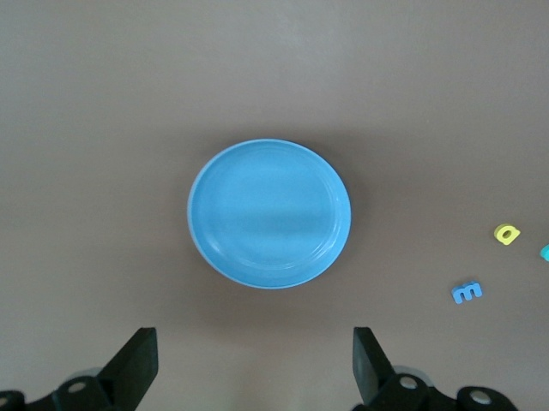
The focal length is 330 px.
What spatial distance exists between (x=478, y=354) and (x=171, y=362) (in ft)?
1.550

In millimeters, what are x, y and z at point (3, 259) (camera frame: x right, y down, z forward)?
(-386, 70, 465)

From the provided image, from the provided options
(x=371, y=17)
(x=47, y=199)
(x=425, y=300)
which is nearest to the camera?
(x=371, y=17)

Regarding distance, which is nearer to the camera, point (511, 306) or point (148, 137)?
point (148, 137)

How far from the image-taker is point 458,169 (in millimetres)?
403

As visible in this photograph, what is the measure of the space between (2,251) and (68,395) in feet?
1.588

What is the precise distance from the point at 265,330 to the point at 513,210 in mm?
373

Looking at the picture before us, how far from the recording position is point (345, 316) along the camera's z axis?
482 millimetres

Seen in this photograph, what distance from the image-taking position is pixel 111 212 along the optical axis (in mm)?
436

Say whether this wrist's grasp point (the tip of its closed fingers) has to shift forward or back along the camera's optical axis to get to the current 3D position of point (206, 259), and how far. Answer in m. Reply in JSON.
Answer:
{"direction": "forward", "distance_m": 0.260}

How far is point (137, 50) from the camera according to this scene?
366 mm

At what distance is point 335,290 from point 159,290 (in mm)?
251

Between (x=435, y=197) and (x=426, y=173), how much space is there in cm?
3.5

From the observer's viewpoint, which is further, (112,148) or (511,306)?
(511,306)

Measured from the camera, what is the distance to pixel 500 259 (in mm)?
444

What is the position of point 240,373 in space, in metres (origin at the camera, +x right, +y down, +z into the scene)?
(-0.058, 0.263, 0.527)

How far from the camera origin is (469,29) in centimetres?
35.0

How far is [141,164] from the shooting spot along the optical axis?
0.412m

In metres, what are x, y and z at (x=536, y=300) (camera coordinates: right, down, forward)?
(0.366, 0.130, 0.465)

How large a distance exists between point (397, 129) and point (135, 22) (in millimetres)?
315

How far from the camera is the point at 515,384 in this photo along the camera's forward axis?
518mm

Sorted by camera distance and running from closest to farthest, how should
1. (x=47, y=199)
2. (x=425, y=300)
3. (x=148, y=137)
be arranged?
(x=148, y=137) → (x=47, y=199) → (x=425, y=300)

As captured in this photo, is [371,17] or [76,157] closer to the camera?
[371,17]

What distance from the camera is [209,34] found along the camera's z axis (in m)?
0.359

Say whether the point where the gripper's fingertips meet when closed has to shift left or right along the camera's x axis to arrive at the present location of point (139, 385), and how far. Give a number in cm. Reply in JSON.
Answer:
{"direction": "left", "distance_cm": 4.4}

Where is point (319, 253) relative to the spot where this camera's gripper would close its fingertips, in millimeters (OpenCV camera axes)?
(65, -6, 266)

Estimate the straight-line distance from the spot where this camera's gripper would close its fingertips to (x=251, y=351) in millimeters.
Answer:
381
